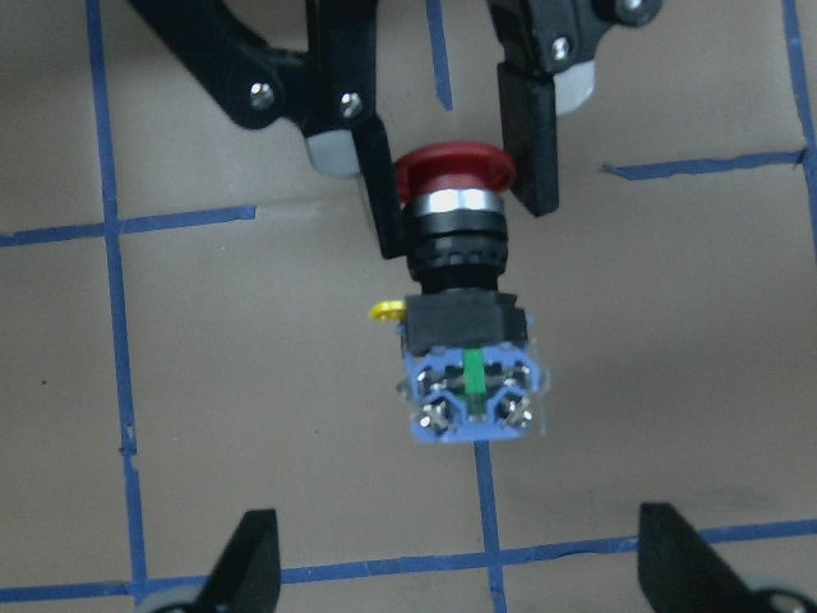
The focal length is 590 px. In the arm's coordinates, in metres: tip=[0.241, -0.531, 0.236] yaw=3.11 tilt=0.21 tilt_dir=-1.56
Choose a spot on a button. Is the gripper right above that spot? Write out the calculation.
Button: at (466, 319)
Spot straight below the gripper: (434, 428)
Gap right in the image ≈ 0.005 m
Gap up in the image ≈ 0.055 m
Image right, in the arm's axes = (cos(yaw), sin(yaw)) = (cos(3.11), sin(3.11)) = (-1.000, 0.032)
Image up, in the arm's axes = (-sin(yaw), cos(yaw)) = (-0.032, -1.000)
Move = gap right * image right + gap up * image up = 0.005 * (-1.000, 0.032) + 0.055 * (-0.032, -1.000) = (-0.007, -0.055) m
Target = tip + move = (0.241, -0.531) + (-0.007, -0.055) = (0.234, -0.586) m
Length of the move = sqrt((-0.007)^2 + (-0.055)^2) = 0.055 m
Lined up (within 0.02 m)? 0.055 >= 0.02, so no
